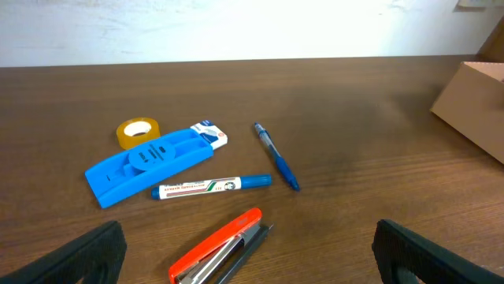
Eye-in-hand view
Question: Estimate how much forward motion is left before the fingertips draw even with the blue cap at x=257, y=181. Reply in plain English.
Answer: 18.9 centimeters or so.

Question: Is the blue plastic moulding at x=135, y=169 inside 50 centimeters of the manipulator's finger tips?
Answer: yes

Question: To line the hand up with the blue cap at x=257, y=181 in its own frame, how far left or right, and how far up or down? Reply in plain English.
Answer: The in-plane displacement from the gripper axis to the blue cap at x=257, y=181 amounts to 0.7 centimeters to the right and 10.7 centimeters down.

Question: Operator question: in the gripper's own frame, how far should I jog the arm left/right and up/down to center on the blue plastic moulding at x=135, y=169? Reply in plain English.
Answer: It's 13.2 centimeters to the left and 8.3 centimeters down.

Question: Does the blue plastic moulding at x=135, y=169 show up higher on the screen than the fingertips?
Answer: Yes.

